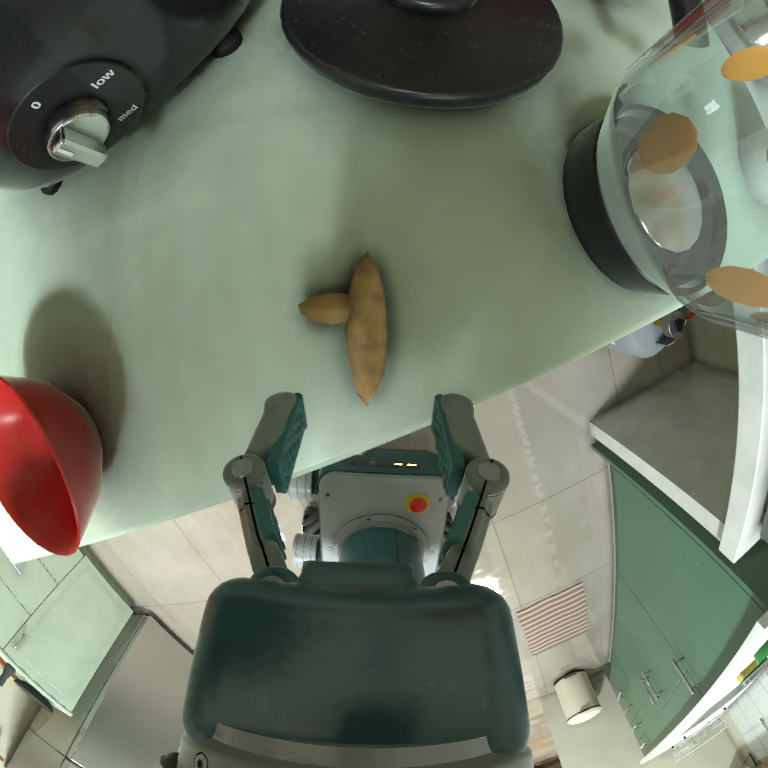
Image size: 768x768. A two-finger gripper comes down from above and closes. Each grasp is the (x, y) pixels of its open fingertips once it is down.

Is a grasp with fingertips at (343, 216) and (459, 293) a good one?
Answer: No

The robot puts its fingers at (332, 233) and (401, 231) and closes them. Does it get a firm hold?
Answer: No

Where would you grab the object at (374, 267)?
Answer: [[295, 287], [409, 364]]

